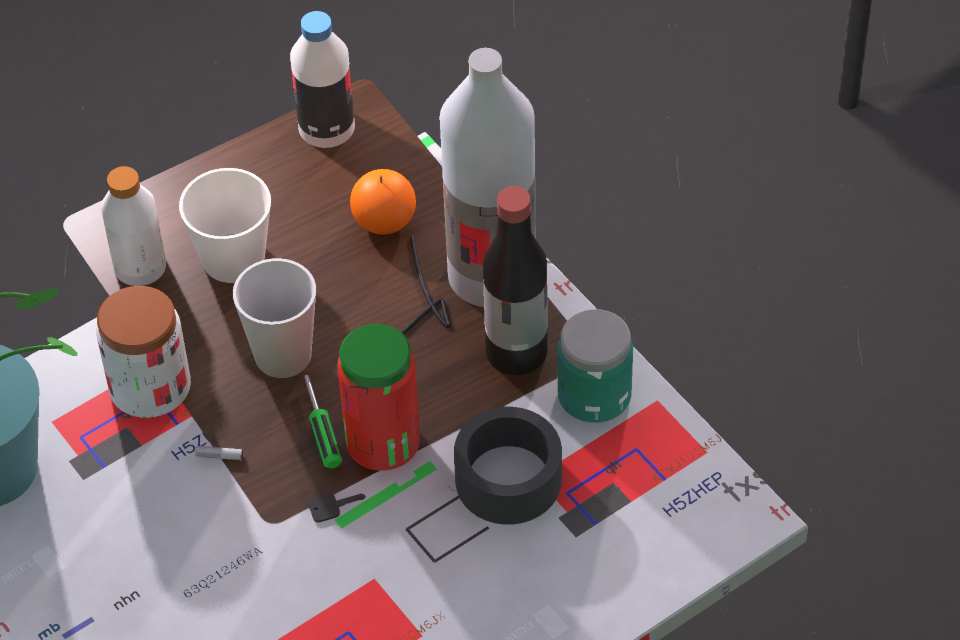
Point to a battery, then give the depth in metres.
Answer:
(219, 453), 2.556 metres

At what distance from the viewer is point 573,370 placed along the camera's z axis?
99.24 inches

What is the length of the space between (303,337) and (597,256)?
1004mm

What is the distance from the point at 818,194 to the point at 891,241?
120 mm

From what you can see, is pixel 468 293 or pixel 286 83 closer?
pixel 468 293

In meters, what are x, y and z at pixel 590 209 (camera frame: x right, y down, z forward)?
(0.146, -0.146, 3.568)

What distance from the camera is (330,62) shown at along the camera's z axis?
2705 mm

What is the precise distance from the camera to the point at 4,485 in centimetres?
250.6

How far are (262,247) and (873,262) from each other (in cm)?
110.5

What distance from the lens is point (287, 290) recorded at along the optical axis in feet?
8.543

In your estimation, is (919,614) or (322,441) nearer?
(322,441)

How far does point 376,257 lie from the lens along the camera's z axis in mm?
2707

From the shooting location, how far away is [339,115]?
2.763m

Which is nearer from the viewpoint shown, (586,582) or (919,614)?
(586,582)

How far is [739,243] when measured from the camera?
138.90 inches

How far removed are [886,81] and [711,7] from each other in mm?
272

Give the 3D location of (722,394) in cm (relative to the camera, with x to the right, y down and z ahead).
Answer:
(30.3, 9.3, 338.3)

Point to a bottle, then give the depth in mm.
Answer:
(515, 289), 2507 mm

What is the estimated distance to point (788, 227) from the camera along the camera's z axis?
3.542 m
